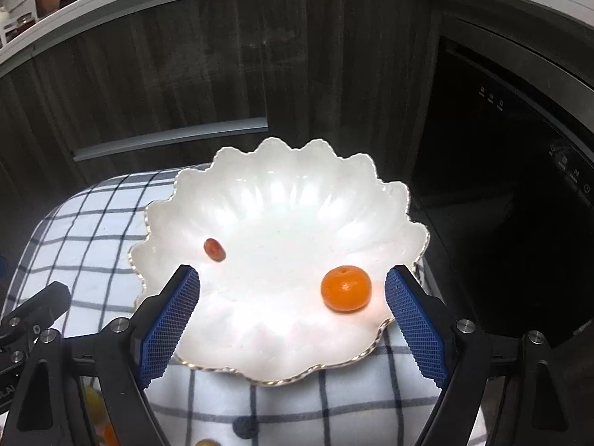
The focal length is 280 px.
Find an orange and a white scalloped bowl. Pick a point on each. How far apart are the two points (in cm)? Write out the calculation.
Orange: at (345, 285), depth ≈ 22.9 cm
White scalloped bowl: at (289, 214), depth ≈ 35.0 cm
Difference across the image ≈ 7.2 cm
Depth difference = 35.0 − 22.9 = 12.1 cm
Straight-line distance = √(difference across the image² + depth difference²) = √(7.2² + 12.1²) = 14.1 cm
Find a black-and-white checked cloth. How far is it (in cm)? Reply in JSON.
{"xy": [365, 412], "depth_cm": 17.3}
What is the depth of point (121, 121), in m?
0.60
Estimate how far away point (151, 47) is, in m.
0.49
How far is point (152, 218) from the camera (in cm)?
27.9
